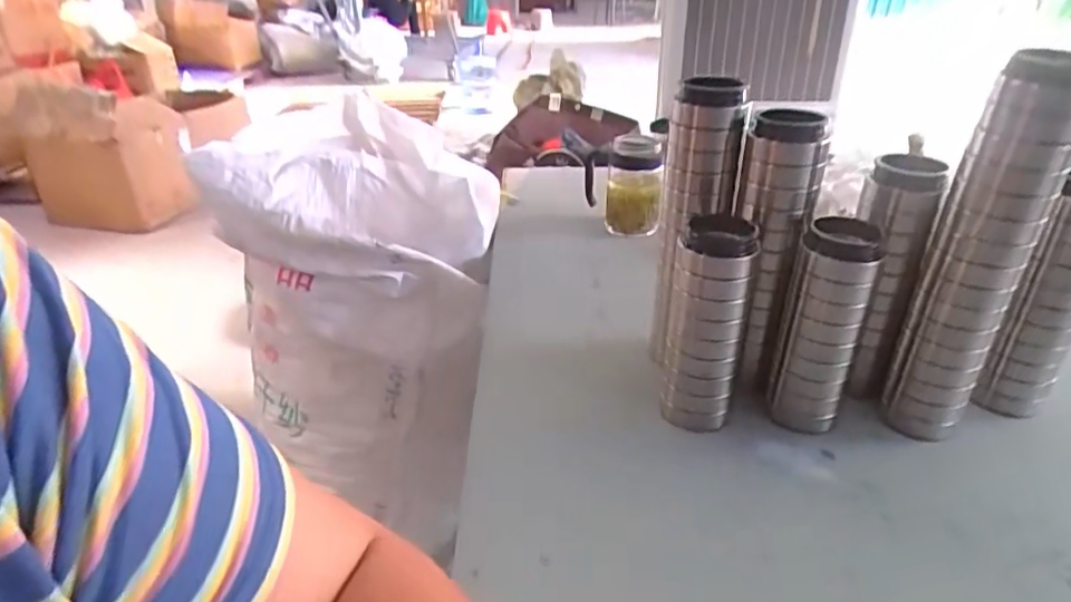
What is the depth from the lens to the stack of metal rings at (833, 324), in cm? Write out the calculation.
Edge pixels: (851, 217), (789, 429)
True span across the line of sight ≈ 19.3 cm
Span in pixels = √((851 − 789)² + (429 − 217)²) = 221 px
Focal length ≈ 660 px
Distance from the camera = focal length × true span / span in pixels = 660 × 19.3 / 221 = 57.6 cm
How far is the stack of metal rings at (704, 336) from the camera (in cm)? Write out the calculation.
Edge pixels: (725, 214), (685, 429)
True span across the line of sight ≈ 19.4 cm
Span in pixels = √((725 − 685)² + (429 − 214)²) = 219 px
Distance from the camera = focal length × true span / span in pixels = 660 × 19.4 / 219 = 58.5 cm
